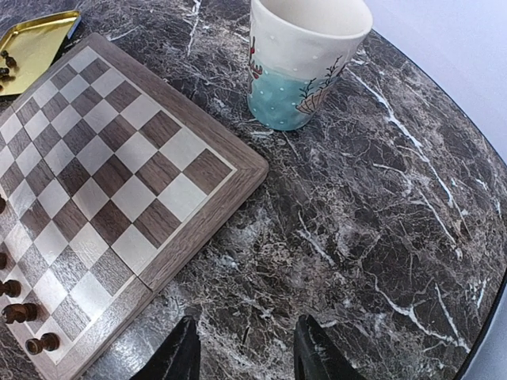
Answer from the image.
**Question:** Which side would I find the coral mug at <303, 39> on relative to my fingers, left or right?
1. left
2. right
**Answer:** 2. right

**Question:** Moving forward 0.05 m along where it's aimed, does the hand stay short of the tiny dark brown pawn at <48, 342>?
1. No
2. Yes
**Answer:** 1. No

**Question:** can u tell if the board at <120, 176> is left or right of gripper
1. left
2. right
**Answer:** 1. left

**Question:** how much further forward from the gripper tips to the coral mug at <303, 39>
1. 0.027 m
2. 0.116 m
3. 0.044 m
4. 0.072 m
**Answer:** 2. 0.116 m

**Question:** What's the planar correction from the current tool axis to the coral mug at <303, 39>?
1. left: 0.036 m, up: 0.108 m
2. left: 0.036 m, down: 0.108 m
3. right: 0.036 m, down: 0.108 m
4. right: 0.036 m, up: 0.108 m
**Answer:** 4. right: 0.036 m, up: 0.108 m

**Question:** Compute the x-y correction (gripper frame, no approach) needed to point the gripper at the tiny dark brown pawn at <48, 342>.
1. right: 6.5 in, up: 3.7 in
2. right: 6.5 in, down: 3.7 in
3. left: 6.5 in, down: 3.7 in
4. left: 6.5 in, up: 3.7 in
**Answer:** 3. left: 6.5 in, down: 3.7 in

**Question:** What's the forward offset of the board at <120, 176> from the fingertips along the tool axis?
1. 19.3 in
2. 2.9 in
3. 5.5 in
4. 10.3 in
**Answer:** 3. 5.5 in

